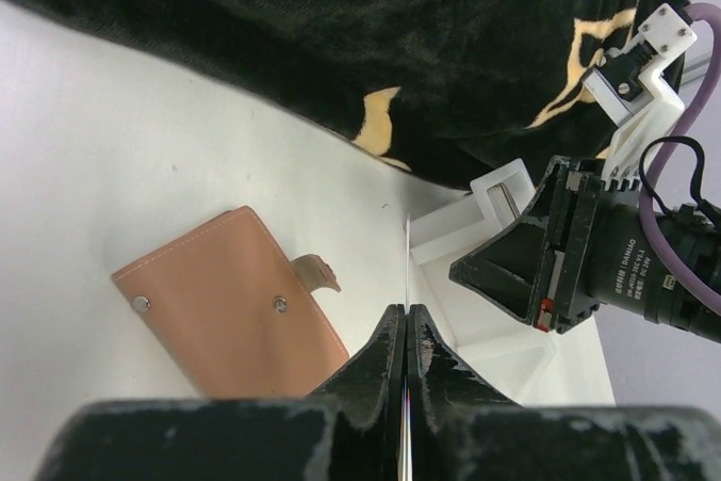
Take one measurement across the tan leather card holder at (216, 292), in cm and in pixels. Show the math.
Actual span ≈ 8.3 cm
Opposite edges: (176, 361), (310, 255)
Span in pixels = √((310 − 176)² + (361 − 255)²) = 171 px
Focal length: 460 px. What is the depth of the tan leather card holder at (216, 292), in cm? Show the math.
Distance from the camera = focal length × actual span ÷ span in pixels = 460 × 8.3 ÷ 171 = 22.3 cm
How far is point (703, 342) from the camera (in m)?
0.698
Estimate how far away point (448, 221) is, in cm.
36.4
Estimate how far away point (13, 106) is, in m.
0.177
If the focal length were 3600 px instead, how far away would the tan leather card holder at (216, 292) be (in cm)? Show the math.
Distance from the camera = focal length × actual span ÷ span in pixels = 3600 × 8.3 ÷ 171 = 174.7 cm
